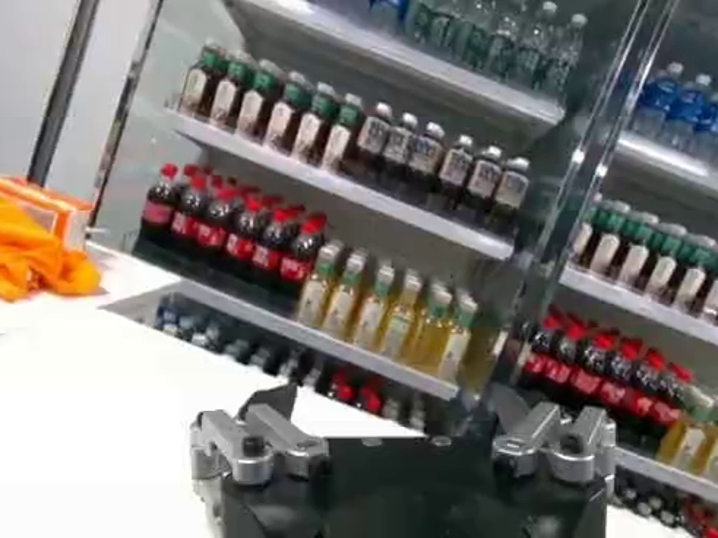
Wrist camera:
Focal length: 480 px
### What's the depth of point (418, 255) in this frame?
1.422 meters

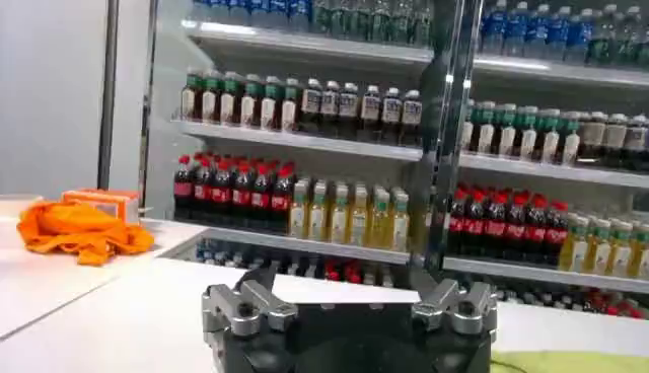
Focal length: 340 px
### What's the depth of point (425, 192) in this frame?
1.086 meters

